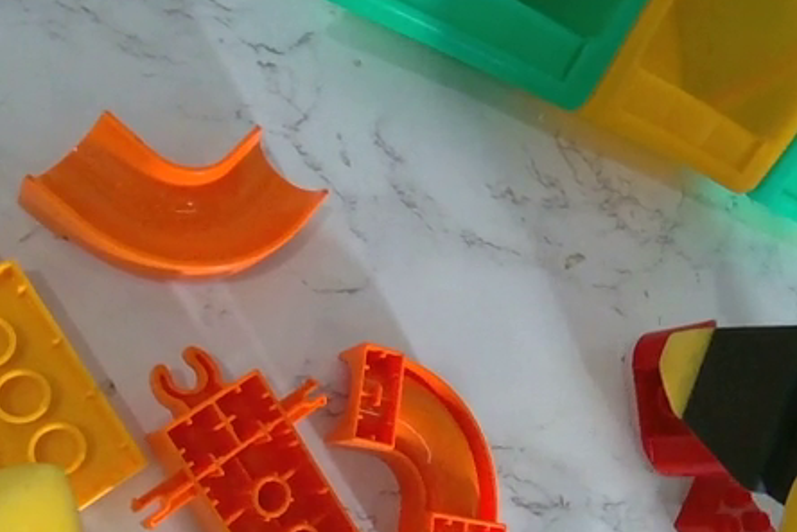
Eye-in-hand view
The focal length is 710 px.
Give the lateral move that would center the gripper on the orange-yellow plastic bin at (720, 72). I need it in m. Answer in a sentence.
Centering the tool tip on the orange-yellow plastic bin at (720, 72) calls for a sideways translation of 0.158 m right.
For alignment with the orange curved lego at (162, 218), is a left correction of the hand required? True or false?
True
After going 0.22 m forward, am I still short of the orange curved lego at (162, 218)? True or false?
False
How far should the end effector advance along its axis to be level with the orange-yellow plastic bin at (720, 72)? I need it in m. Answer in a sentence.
Looking down the gripper's axis, the fingertips are behind the orange-yellow plastic bin at (720, 72) by 0.326 m.
